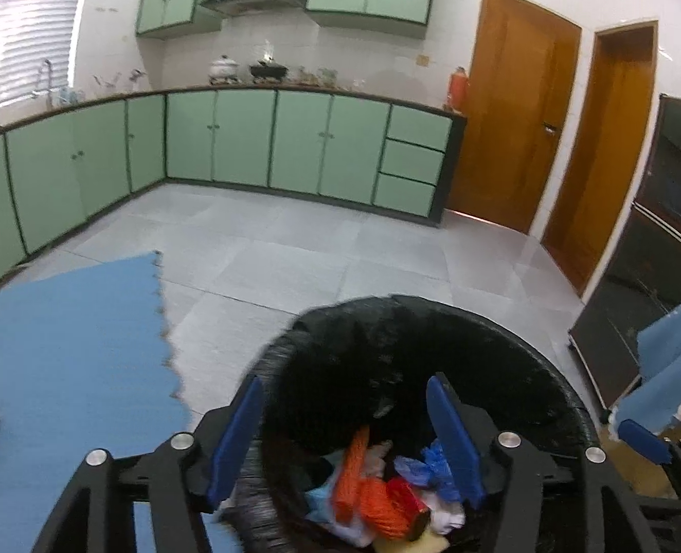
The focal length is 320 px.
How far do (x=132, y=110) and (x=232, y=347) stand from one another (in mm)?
1802

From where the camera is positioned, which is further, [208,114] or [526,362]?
[208,114]

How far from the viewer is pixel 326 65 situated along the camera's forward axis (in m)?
1.998

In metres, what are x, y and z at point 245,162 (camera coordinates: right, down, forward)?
(-0.656, -0.791, 2.005)

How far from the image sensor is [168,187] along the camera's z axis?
2.094 metres

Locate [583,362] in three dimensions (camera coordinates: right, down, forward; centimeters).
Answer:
(100.3, 33.6, 97.5)

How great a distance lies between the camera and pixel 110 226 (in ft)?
4.853

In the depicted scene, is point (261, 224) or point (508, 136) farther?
point (508, 136)

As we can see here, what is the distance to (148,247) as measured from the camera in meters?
1.339

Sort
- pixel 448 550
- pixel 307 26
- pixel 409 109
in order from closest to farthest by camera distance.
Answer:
pixel 448 550 → pixel 409 109 → pixel 307 26

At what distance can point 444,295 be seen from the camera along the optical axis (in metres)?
1.336

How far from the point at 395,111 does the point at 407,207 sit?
628 millimetres

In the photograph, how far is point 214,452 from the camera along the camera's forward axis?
0.069 metres

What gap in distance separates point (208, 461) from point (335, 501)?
0.312 meters

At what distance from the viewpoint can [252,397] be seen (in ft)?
0.329

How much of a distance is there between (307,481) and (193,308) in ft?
2.960

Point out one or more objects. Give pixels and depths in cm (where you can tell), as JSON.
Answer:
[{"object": "dark cabinet", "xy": [653, 275]}, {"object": "blue foam mat", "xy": [52, 352]}, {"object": "black bag", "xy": [566, 393], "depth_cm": 24.9}, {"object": "orange net", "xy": [363, 491]}, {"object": "crumpled blue plastic bag", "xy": [437, 463]}]

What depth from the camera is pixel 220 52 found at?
2.015 meters
